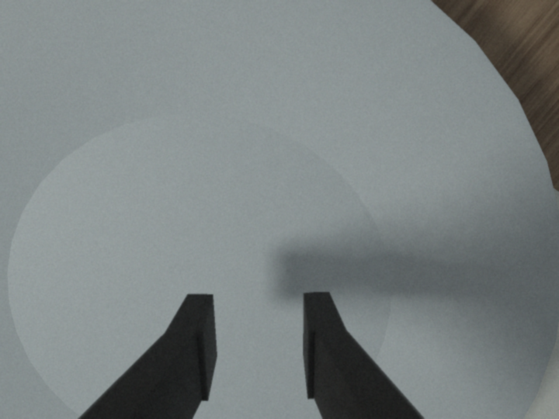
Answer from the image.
[INFO] pixel [225, 105] side relative to gripper (left/right): Left.
[INFO] the plate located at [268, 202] approach depth from the fingertips: 3.2 centimetres.
[INFO] gripper lateral delta to the plate: Right 0.3 centimetres.
[INFO] pixel [303, 278] left-right relation to gripper: Right.
[INFO] pixel [279, 160] lateral displacement from the jaws: Right 0.7 centimetres.
